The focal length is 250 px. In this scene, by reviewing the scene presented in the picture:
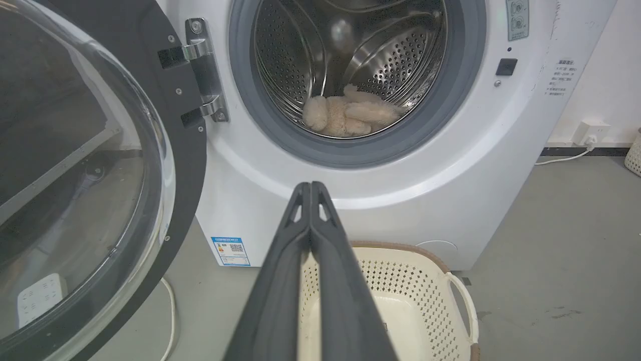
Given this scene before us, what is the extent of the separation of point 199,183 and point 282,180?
0.146 m

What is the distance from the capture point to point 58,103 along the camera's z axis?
19.2 cm

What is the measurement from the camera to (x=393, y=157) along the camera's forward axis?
416 millimetres

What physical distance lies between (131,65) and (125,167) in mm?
109

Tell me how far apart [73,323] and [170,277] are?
17.61 inches

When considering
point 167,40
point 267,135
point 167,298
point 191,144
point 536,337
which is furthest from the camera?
point 167,298

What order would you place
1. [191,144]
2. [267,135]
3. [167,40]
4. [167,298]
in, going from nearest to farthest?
[167,40] < [191,144] < [267,135] < [167,298]

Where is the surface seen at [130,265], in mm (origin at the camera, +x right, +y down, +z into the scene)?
(-187, 91, 237)

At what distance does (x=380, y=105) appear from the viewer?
19.05 inches

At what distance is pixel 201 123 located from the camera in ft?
1.091

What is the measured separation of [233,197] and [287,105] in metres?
0.211

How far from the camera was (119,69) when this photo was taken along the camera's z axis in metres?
0.174

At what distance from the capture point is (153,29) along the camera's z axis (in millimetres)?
250

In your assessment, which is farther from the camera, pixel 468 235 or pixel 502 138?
pixel 468 235

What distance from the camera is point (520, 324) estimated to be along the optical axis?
0.496 metres

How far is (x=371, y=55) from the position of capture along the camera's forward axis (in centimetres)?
65.8

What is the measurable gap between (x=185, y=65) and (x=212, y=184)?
21.8 cm

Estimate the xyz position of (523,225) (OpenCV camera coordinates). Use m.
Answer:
(0.609, 0.153, 0.704)

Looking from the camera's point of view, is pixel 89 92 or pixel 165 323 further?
pixel 165 323

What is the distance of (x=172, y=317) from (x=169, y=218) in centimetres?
44.0

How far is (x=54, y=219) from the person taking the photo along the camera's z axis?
0.783ft

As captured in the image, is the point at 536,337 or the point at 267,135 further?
the point at 536,337

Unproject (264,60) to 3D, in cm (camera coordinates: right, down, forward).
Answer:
(-9.3, -19.6, 41.9)
